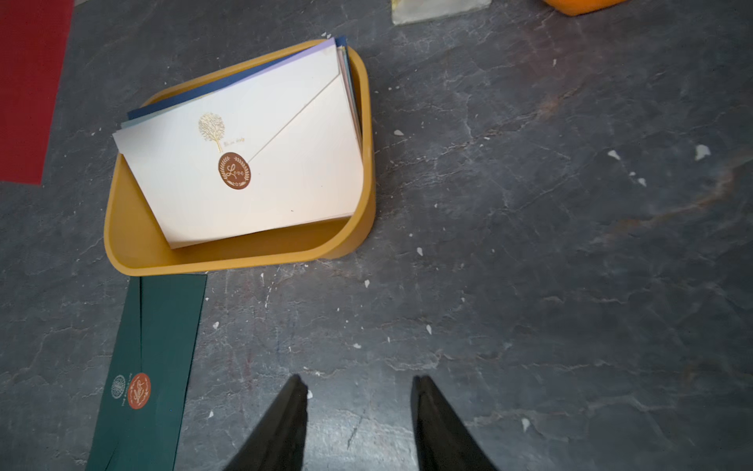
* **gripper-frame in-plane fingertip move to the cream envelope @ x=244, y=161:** left: 0.10 meters and up: 0.04 meters
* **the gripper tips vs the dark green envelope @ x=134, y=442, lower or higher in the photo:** higher
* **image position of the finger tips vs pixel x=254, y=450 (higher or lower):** higher
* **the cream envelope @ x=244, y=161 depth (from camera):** 0.21 meters
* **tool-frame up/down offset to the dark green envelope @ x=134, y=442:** down: 0.19 meters
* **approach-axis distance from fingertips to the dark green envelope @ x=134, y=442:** 0.08 meters
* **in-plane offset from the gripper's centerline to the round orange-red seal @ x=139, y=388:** left: 0.22 meters and down: 0.16 meters
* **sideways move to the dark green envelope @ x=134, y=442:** left: 0.22 meters
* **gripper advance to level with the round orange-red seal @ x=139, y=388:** 0.11 meters
